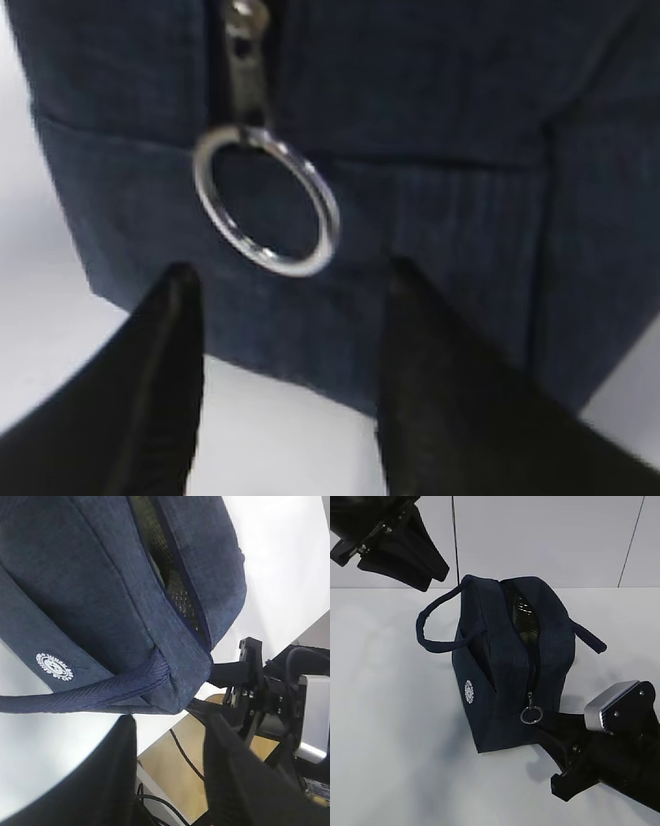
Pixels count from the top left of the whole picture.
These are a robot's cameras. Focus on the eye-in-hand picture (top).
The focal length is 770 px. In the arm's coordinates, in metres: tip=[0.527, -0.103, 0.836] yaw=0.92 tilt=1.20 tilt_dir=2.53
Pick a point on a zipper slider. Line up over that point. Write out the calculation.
Zipper slider: pixel (244, 57)
Going straight down, the gripper lands at: (310, 492)
Offset right in the picture ≈ -0.003 m
Offset up in the picture ≈ 0.028 m
Picture right, in the arm's axes = (cos(yaw), sin(yaw)) = (cos(0.92), sin(0.92)) = (0.606, 0.796)
Picture up, in the arm's axes = (-sin(yaw), cos(yaw)) = (-0.796, 0.606)
Move = offset right × picture right + offset up × picture up = -0.003 × (0.606, 0.796) + 0.028 × (-0.796, 0.606) = (-0.024, 0.015) m
Goal = tip + move = (0.527, -0.103) + (-0.024, 0.015) = (0.503, -0.088) m
Distance to move = √((-0.024)² + 0.015²) = 0.028 m
Already lined up (within 0.02 m)? 0.028 ≥ 0.02, so no
